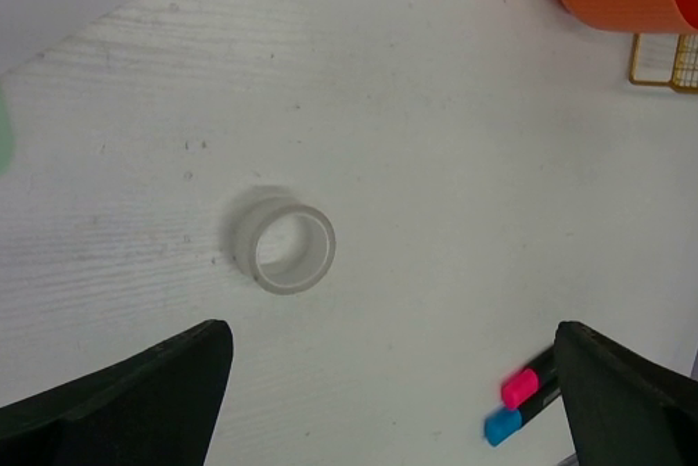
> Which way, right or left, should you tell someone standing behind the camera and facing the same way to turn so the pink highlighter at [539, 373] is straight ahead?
right
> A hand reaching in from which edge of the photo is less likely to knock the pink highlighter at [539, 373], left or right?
left
